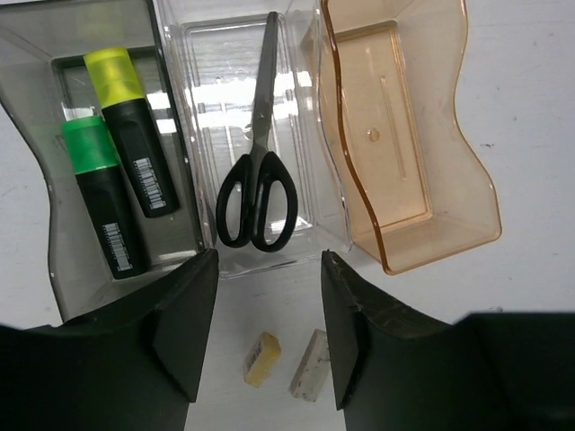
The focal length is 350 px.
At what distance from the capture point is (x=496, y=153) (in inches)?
10.99

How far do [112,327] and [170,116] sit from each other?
7.56 inches

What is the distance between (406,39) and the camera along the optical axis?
0.832 feet

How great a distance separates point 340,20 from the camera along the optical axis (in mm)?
243

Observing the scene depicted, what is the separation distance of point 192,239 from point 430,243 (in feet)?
0.609

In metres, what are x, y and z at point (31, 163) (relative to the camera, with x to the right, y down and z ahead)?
(-0.162, -0.036, 0.227)

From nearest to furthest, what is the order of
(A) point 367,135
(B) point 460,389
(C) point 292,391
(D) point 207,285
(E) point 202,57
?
(B) point 460,389
(D) point 207,285
(E) point 202,57
(A) point 367,135
(C) point 292,391

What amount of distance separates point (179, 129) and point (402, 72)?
169mm

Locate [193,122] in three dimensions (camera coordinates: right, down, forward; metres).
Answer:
(-0.059, -0.065, 0.239)

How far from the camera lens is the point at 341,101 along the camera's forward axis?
253mm

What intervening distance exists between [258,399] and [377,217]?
171 millimetres

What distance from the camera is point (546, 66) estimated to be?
275 millimetres

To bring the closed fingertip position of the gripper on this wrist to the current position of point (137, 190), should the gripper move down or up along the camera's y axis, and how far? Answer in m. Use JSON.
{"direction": "up", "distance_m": 0.035}

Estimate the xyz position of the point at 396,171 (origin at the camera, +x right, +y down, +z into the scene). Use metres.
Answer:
(0.088, -0.036, 0.268)

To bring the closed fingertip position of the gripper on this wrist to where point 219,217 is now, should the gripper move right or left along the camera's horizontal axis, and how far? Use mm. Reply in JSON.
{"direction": "left", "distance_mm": 36}

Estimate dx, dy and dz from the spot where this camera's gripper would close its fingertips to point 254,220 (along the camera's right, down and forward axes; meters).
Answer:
(-0.011, -0.016, 0.070)

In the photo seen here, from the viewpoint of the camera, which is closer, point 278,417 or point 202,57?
point 202,57

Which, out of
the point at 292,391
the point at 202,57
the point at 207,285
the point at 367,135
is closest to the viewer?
the point at 207,285

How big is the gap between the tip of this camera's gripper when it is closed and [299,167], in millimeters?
121

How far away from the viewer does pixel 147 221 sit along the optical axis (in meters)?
0.242

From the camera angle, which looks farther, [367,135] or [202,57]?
[367,135]

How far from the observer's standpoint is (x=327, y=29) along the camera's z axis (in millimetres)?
191

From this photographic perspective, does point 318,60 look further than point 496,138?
No

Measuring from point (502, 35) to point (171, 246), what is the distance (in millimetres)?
293

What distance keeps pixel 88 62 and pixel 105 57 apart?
1.1 centimetres

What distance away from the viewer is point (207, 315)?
0.127m

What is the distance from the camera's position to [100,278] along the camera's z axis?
0.233 m
